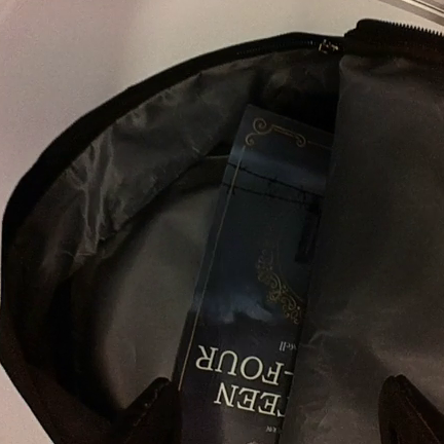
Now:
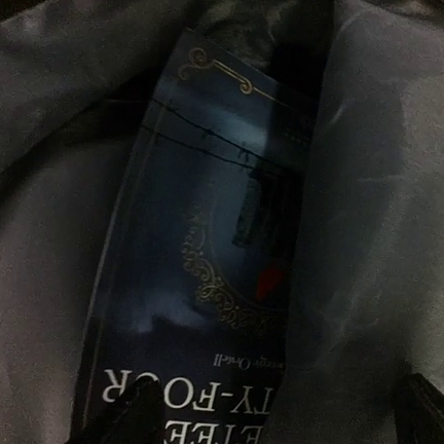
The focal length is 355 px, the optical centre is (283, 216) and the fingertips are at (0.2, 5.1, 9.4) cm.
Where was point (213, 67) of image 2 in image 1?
[272, 131]
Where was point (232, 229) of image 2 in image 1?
[294, 251]
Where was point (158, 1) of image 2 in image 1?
[226, 85]
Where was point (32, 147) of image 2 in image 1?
[151, 199]
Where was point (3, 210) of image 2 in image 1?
[136, 241]
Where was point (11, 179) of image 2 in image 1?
[140, 220]
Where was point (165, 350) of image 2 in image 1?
[243, 336]
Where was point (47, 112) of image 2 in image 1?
[158, 176]
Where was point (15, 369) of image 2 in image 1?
[140, 347]
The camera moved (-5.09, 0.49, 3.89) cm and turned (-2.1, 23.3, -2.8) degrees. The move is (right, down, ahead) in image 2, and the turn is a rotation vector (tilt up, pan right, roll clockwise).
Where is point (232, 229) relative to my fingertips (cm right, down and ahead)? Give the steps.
In image 1: (294, 251)
Lens distortion: small
Corrected for the turn = (294, 251) rotated by (2.1, -23.3, 2.8) degrees = (142, 237)
Parallax in x = 142 − 232 = -90 px
Pixels from centre = 142 − 283 = -141 px
Depth = (focal length × move right − pixels from centre × move ahead) / parallax = (355 × (-5.09) − (-141) × 3.89) / (-90) = (-1806.95 − (-548.49)) / (-90) = -1258.46 / (-90) = 14.0 cm
Right of the camera = (x − centre x) × depth / focal length = (232 − 283) × 14.0 / 355 = -2.0 cm
Down from the camera = (y − centre y) × depth / focal length = (229 − 216) × 14.0 / 355 = 0.5 cm
From the fingertips = (right, down, depth) − fingertips = (-2.0, 0.5, 14.0) − (0.2, 5.1, 9.4) = (-2.2, -4.6, 4.6) cm
Between the fingers? no
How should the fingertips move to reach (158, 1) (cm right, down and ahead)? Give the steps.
In image 1: (226, 85)
Lens distortion: too large to triangulate
Estimated depth ≈ 11.9 cm
Right of the camera ≈ -5.0 cm
Down from the camera ≈ -8.7 cm
From the fingertips = (right, down, depth) − fingertips = (-5.0, -8.7, 11.9) − (0.2, 5.1, 9.4) = (-5.2, -13.8, 2.5) cm
Between the fingers? no
